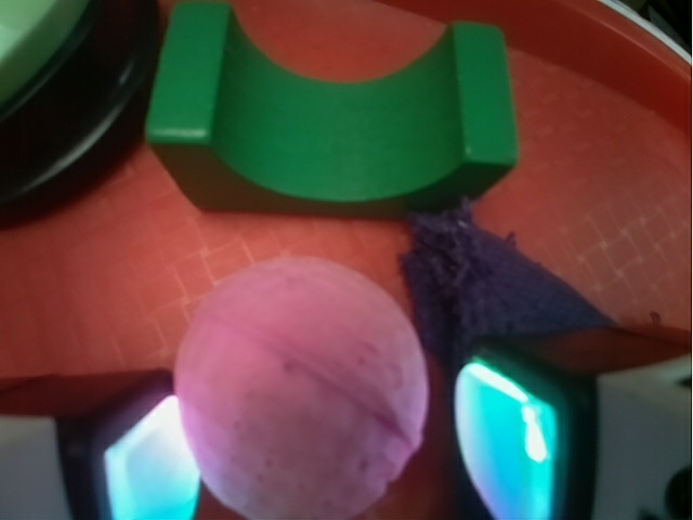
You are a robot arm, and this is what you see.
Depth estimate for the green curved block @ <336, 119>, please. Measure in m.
0.075 m
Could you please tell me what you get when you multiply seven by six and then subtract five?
Thirty-seven
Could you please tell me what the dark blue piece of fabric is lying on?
The dark blue fabric is lying on a red surface with a woven-looking texture.
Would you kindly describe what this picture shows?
A close-up view shows a pink ball between two gripper fingers with glowing blue-green pads, with a green curved block, dark blue fabric and a black rounded object nearby on a red textured surface.
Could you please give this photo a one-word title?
Gripper
